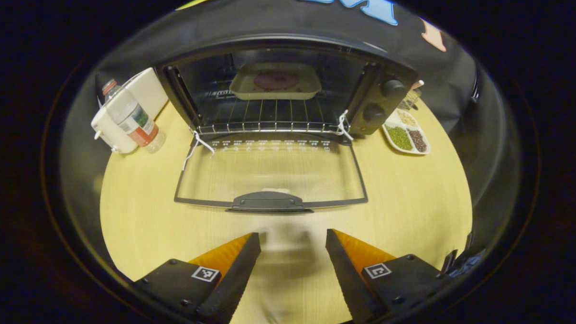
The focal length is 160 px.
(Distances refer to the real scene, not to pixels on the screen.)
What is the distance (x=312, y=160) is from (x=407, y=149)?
0.705 feet

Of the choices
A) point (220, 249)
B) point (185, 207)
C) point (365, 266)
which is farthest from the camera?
point (185, 207)

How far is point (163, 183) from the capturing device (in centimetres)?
20.6

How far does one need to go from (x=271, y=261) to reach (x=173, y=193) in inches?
7.78

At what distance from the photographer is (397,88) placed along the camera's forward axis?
13.5 centimetres

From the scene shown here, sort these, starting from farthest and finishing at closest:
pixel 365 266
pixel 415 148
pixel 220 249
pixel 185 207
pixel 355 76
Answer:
pixel 415 148 > pixel 185 207 > pixel 355 76 > pixel 220 249 > pixel 365 266

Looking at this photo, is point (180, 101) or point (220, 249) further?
point (180, 101)

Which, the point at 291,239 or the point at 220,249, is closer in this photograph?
the point at 220,249

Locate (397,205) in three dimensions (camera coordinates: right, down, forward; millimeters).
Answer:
(190, 84, 204)

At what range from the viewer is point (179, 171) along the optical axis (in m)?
0.220

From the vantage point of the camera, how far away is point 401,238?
0.567 feet

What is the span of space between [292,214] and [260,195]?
0.059 m

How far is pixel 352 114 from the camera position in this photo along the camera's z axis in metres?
0.205

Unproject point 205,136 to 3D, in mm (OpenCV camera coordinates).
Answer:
(-138, -49, 227)

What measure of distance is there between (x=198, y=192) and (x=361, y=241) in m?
0.228

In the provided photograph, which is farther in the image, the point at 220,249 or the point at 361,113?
the point at 361,113

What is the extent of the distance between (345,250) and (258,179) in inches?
6.40

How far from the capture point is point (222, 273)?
0.067m

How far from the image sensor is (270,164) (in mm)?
236

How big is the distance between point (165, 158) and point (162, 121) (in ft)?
0.483

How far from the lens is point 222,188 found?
0.211 meters

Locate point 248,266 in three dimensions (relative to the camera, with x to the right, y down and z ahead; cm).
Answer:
(-3.3, 9.9, 9.6)

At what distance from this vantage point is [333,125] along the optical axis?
21.8 centimetres
